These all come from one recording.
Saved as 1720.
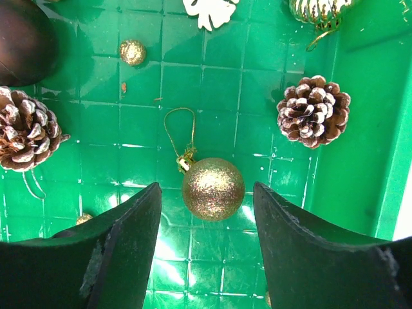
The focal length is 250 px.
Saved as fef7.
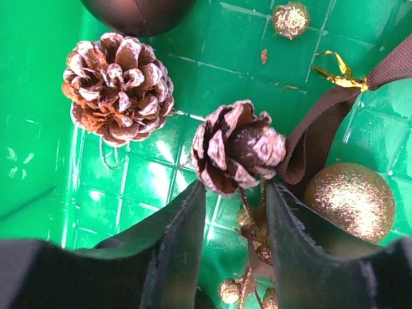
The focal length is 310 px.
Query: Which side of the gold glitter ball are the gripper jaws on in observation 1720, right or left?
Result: right
